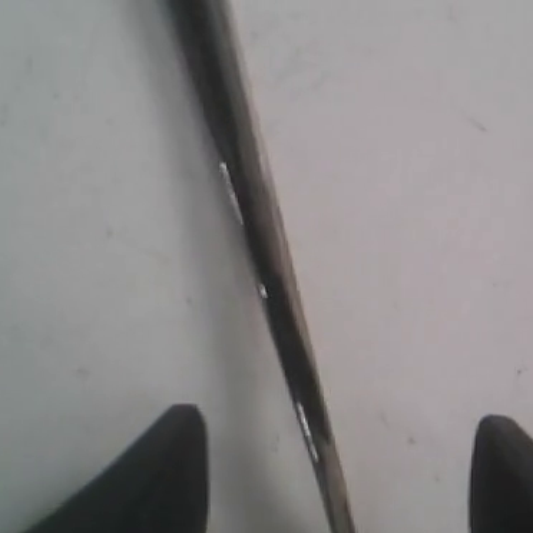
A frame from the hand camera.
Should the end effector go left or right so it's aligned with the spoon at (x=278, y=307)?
Left.
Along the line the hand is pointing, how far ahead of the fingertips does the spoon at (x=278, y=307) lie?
1.1 in.
